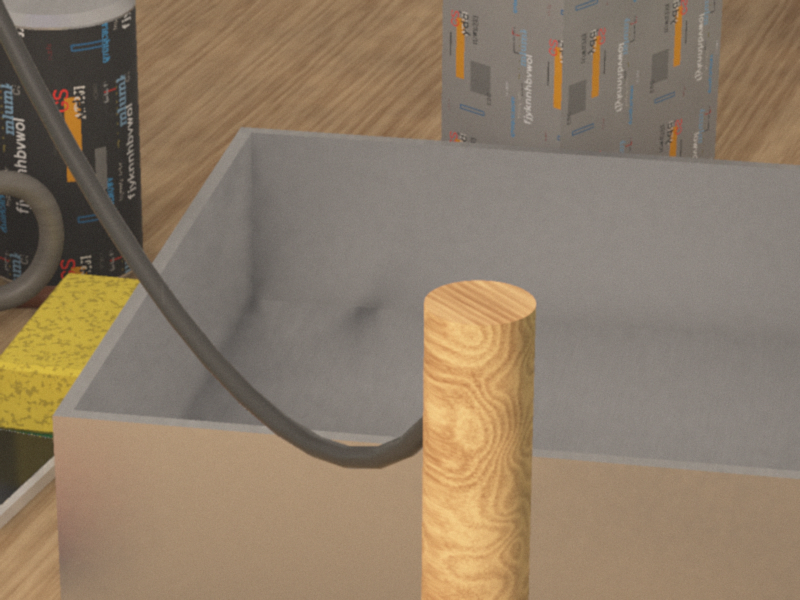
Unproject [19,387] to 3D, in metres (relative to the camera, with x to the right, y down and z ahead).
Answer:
(-0.141, 0.032, 1.122)

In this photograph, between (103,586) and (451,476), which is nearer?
(451,476)

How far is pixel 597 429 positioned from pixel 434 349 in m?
0.496

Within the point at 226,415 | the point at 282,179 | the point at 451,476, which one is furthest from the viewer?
the point at 282,179

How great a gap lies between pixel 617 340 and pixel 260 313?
14.7 cm

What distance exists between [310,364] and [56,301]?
4.06 inches

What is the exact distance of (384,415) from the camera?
115.2cm

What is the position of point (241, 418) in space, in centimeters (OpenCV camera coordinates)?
(-6.0, 4.5, 114.9)

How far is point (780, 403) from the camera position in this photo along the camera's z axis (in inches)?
45.82

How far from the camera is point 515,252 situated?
4.014ft

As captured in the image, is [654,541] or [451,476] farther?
[654,541]

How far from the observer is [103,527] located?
0.996 meters

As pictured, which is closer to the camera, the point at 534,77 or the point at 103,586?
the point at 103,586

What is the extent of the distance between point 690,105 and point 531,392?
65.6cm

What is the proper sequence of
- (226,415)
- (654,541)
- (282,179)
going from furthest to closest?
(282,179) > (226,415) > (654,541)

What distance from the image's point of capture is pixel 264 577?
3.257 feet

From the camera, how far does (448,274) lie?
123.3 centimetres

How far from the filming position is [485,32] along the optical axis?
1251 mm

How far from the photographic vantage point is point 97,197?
0.785m

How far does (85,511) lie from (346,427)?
0.560 ft

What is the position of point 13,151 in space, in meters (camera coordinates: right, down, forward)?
(-0.158, -0.061, 1.238)

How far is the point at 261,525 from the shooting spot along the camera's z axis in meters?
0.985

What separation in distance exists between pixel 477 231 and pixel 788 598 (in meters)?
0.303
